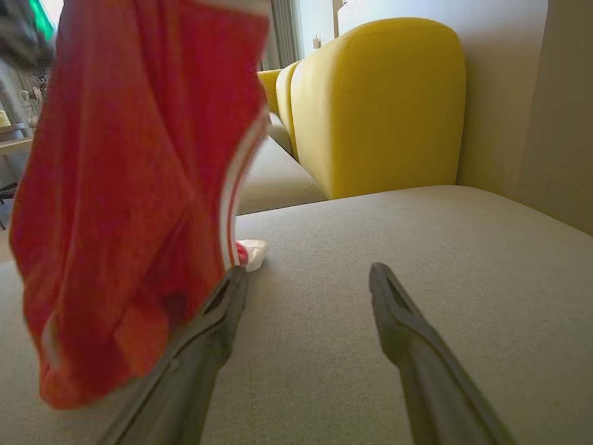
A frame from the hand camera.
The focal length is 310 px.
1. Straight-line distance, the surface at (x=327, y=292) to the surface at (x=445, y=68)?
Roughly 586 mm in a straight line.
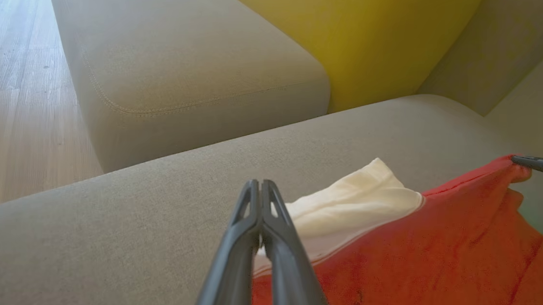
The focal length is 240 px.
2. Straight-line distance, the surface at (x=37, y=85) to the surface at (x=516, y=23)?
Roughly 1481 mm in a straight line.
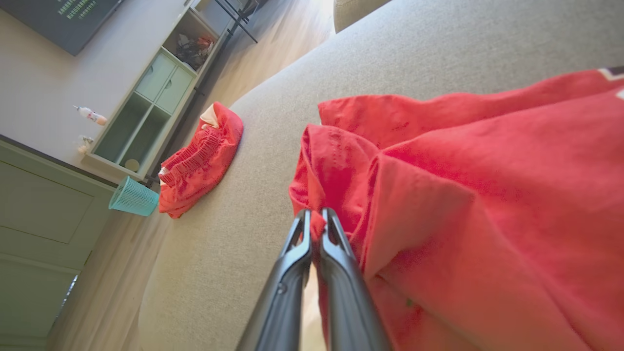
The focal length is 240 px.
3. Straight-line distance, the red garment @ (x=487, y=195) to the surface at (x=268, y=111)?
Roughly 282 mm in a straight line.
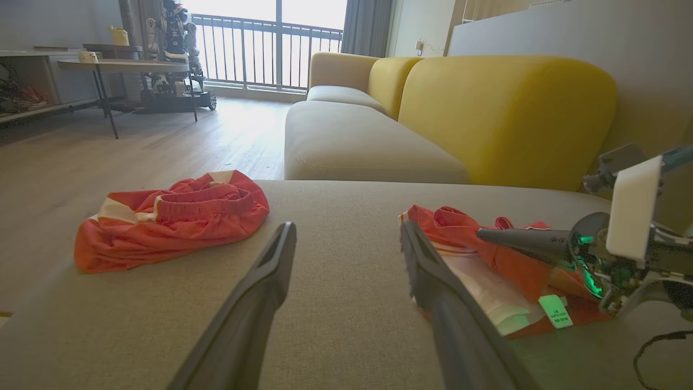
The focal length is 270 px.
4. Straight-line distance, the yellow backrest @ (x=504, y=113) to the surface at (x=179, y=135)?
Roughly 2071 mm in a straight line.
